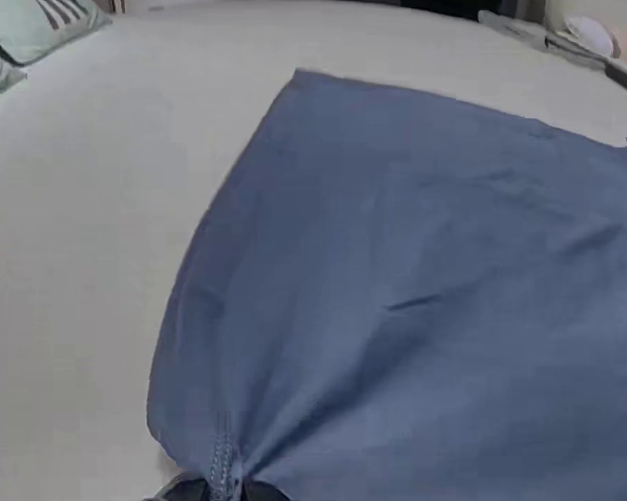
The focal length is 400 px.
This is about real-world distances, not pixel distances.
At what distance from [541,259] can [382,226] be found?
0.325ft

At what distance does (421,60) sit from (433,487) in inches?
21.77

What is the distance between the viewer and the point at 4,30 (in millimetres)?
564

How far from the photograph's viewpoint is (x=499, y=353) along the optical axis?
0.16 metres

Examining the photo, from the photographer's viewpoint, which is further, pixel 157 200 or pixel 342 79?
pixel 342 79

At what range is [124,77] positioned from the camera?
438 millimetres

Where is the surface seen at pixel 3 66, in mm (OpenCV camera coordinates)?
(-459, -321, 458)

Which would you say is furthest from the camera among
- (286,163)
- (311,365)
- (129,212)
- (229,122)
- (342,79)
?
(342,79)

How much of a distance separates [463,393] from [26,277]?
0.741 ft

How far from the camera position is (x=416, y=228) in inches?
8.65

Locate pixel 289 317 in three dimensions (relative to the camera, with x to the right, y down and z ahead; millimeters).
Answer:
(-10, 28, 164)

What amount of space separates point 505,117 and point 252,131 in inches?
10.06

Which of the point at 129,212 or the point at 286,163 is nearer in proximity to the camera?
the point at 129,212

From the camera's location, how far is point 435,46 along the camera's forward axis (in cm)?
64.1

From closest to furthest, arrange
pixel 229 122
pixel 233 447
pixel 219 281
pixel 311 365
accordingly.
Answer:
pixel 233 447, pixel 311 365, pixel 219 281, pixel 229 122

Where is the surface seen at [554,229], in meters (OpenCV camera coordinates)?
(0.161, -0.020, 0.239)

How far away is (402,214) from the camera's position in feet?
0.75

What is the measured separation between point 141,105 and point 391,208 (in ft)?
0.89

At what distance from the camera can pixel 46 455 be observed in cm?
11.3

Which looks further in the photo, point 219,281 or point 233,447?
point 219,281

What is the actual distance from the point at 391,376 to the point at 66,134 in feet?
1.12

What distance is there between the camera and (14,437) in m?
0.12

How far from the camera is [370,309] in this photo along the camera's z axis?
0.17 metres
